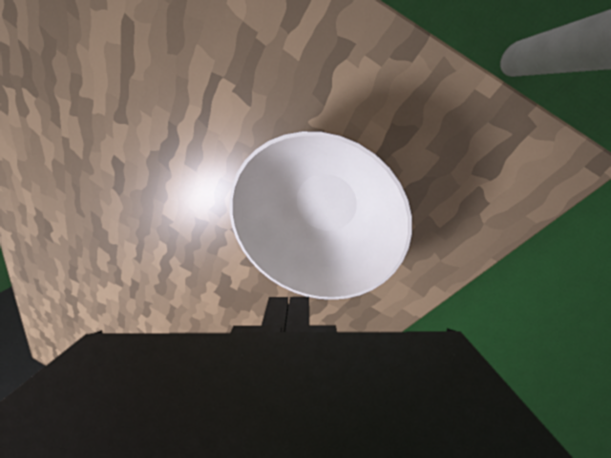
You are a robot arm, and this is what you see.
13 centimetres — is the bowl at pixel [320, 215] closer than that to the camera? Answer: No
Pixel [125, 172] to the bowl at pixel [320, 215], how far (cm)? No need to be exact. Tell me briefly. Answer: It's about 28 centimetres.
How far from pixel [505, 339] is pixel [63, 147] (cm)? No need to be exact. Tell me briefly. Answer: 169 centimetres
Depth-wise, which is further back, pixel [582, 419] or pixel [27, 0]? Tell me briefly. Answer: Pixel [582, 419] is further.
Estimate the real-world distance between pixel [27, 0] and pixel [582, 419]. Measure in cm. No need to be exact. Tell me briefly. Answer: About 238 centimetres apart.
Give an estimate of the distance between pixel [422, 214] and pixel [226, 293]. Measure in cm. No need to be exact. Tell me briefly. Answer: About 32 centimetres.
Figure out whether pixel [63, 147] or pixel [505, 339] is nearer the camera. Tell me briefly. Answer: Pixel [63, 147] is closer.
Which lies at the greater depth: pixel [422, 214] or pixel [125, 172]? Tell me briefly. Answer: Pixel [125, 172] sits farther back.
